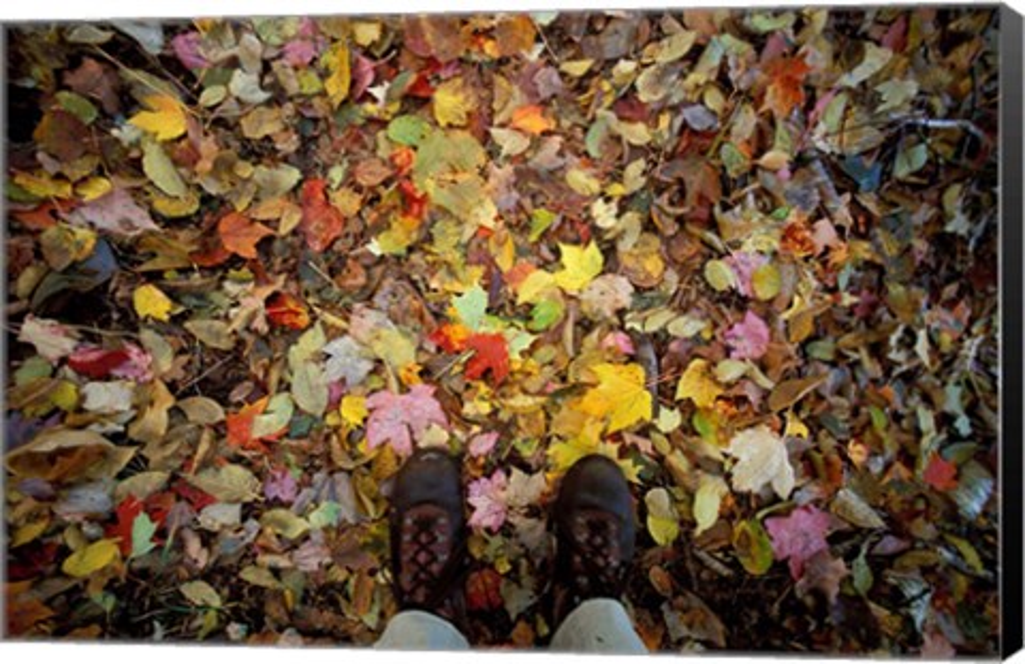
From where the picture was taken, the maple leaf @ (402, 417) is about 1.74 meters away.
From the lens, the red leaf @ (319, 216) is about 1.75 meters away.
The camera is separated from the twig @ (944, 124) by 1.71 meters.
